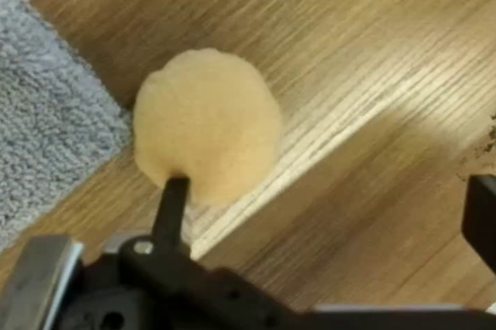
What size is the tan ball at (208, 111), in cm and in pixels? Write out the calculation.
Physical size ≈ 5.2 cm
Edges: (208, 49), (208, 204)
Size in the image = 204 − 49 = 155 px
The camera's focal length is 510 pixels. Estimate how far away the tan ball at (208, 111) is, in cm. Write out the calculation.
Depth = focal length × physical size ÷ size in the image = 510 × 5.2 ÷ 155 = 17.1 cm
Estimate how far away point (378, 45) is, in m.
0.21
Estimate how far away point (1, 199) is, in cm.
15.9
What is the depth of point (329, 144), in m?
0.22
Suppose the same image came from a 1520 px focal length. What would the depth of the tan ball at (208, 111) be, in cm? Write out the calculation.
Depth = focal length × physical size ÷ size in the image = 1520 × 5.2 ÷ 155 = 51.0 cm
